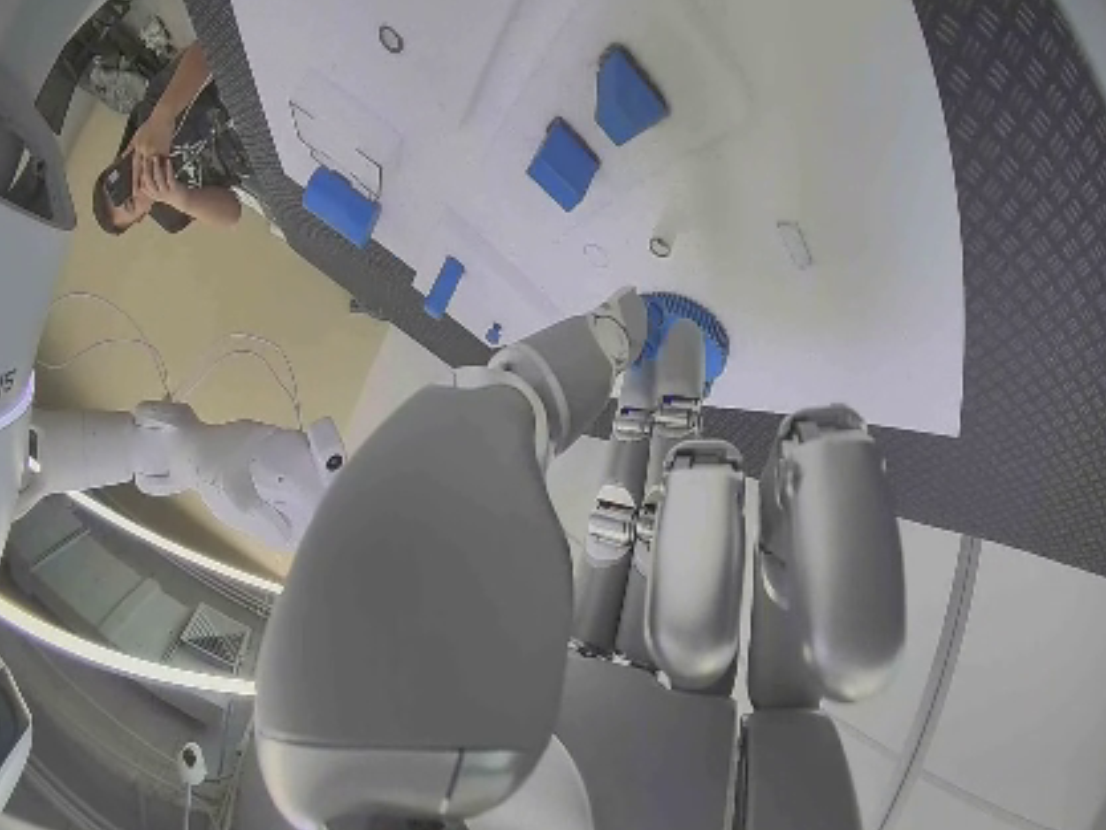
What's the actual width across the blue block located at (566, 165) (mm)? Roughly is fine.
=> 21 millimetres
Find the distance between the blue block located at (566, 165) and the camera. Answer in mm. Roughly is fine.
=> 115 millimetres
